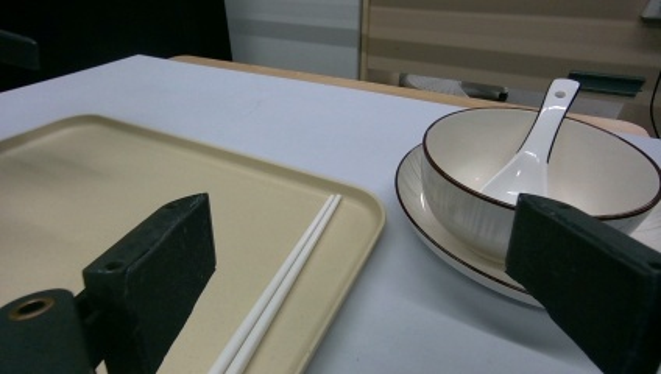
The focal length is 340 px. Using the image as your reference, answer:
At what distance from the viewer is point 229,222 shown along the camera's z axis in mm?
243

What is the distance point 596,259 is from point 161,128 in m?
0.399

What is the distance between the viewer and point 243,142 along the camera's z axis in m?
0.346

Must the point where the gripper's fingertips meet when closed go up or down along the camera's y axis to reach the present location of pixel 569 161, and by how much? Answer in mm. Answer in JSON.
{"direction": "up", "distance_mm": 22}

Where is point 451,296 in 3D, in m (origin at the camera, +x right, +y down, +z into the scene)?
(0.068, 0.062, 0.190)

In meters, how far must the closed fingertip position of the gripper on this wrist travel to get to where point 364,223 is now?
0.128

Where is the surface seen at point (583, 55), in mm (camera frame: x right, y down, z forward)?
(839, -434, 1111)

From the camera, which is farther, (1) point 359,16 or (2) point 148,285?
(1) point 359,16

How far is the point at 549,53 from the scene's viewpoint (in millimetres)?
1152

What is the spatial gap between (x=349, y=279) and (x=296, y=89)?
1.127 feet

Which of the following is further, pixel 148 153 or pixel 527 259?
pixel 148 153

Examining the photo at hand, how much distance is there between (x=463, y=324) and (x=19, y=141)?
433mm

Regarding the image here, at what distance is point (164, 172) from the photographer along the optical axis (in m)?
0.298

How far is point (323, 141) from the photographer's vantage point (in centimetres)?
34.6

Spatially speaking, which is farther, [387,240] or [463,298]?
[387,240]

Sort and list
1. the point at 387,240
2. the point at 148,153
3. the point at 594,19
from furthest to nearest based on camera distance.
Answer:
1. the point at 594,19
2. the point at 148,153
3. the point at 387,240

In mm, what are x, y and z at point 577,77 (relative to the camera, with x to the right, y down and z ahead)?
(847, -375, 1149)

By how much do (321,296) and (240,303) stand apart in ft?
0.148

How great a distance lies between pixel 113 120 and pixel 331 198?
0.888ft

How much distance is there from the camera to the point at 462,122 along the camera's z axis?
8.84 inches

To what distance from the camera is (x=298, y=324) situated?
0.579 feet

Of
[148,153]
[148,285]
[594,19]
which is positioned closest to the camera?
[148,285]

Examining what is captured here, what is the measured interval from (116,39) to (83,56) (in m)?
0.131

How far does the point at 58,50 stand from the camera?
1060 millimetres

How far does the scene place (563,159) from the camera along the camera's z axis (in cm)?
21.2

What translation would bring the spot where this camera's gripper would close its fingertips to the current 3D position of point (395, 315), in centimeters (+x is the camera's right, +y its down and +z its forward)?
(2.6, 6.3, 7.0)

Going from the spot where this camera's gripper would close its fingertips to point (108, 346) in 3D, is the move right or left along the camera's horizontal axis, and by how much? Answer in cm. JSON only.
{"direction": "left", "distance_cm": 4.9}
